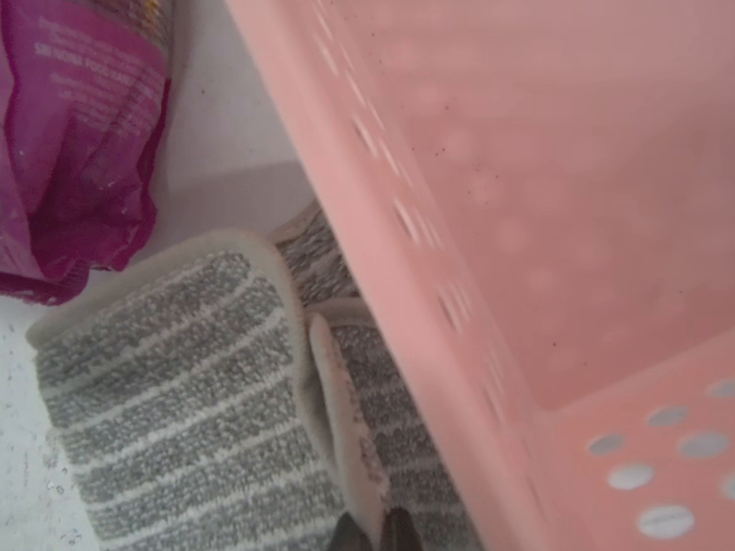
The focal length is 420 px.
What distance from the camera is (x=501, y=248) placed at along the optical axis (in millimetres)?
128

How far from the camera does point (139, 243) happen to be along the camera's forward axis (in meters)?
0.15

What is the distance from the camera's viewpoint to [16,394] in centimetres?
17.6

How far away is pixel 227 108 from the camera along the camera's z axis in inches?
6.02

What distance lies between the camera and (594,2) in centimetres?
12.1

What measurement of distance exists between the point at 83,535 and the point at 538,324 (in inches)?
7.42

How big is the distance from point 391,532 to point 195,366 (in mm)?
66

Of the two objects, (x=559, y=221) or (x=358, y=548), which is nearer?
(x=358, y=548)

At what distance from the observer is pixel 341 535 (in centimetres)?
8.3

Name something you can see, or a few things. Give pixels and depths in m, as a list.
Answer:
- dishcloth [192, 437]: 0.117 m
- pink basket [638, 142]: 0.118 m

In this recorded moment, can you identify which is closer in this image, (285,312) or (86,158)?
(285,312)

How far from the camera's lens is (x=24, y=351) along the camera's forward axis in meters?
0.17

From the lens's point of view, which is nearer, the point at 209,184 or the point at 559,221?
the point at 559,221

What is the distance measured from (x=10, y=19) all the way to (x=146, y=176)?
0.167 feet

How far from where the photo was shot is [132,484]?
0.12m

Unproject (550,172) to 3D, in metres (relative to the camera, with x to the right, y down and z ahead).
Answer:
(0.054, -0.028, 0.124)

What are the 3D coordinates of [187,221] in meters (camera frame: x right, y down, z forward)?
(-0.065, -0.018, 0.156)

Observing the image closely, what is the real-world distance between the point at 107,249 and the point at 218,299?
5.3cm
